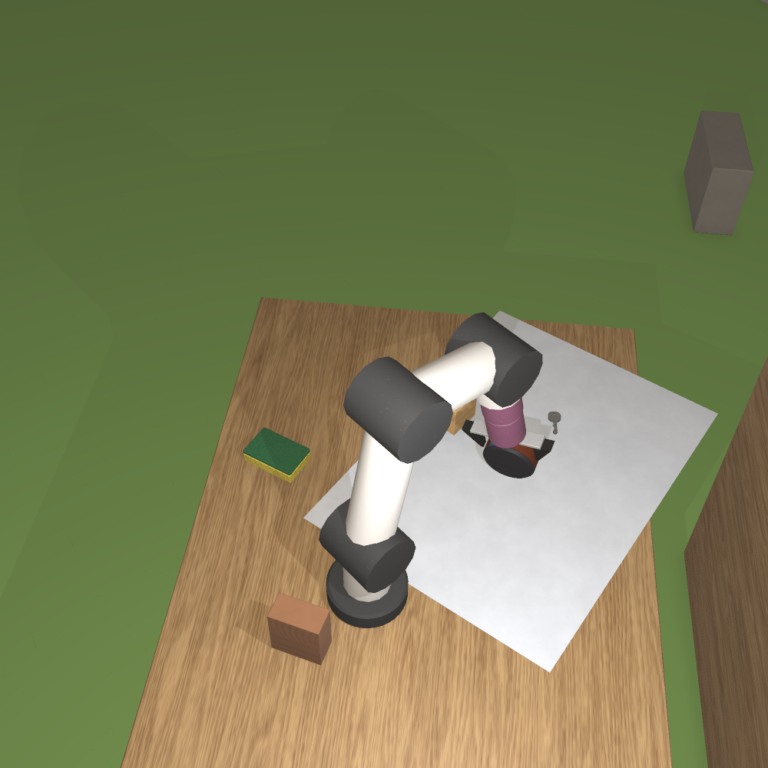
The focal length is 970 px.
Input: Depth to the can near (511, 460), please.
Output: 1.51 m
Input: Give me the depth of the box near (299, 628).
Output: 1.32 m
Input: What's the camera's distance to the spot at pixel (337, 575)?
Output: 1.43 m
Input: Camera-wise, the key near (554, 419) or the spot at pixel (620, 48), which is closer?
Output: the key near (554, 419)
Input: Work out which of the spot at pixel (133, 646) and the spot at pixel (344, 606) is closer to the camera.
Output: the spot at pixel (344, 606)
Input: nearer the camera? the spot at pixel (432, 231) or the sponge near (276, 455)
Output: the sponge near (276, 455)
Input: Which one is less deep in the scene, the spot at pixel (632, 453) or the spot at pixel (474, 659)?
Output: the spot at pixel (474, 659)
